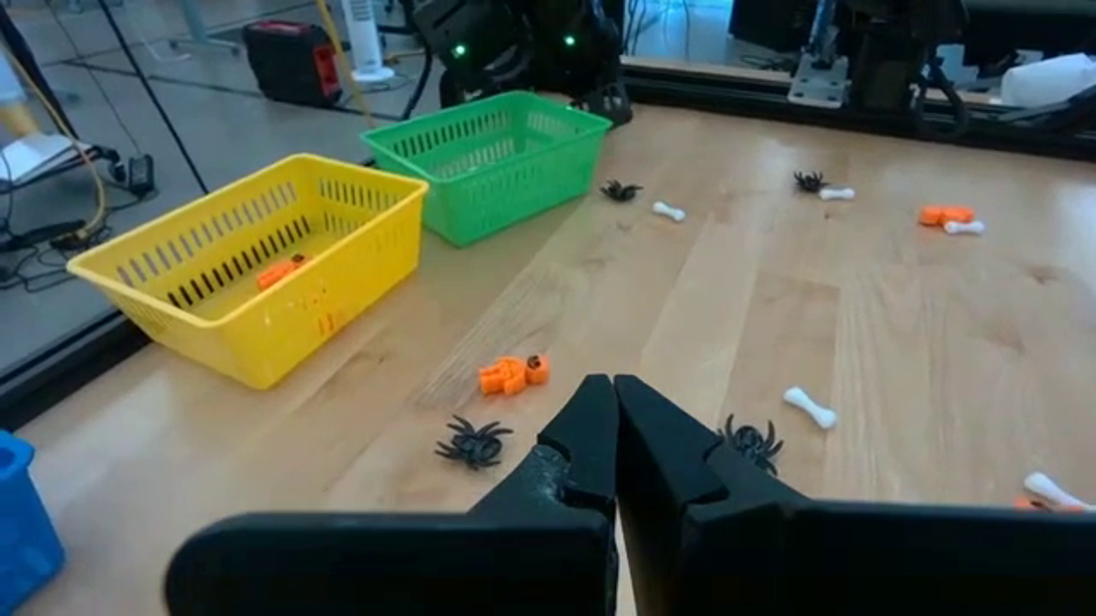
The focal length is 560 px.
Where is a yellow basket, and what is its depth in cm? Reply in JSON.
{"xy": [326, 211], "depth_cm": 37.5}
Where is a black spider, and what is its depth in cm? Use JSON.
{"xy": [473, 447], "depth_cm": 24.2}
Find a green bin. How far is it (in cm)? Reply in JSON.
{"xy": [504, 139], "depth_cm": 46.1}
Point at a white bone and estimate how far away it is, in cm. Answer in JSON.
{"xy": [797, 399], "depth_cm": 26.1}
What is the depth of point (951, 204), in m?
0.413
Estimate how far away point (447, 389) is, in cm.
27.5
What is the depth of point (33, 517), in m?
0.189
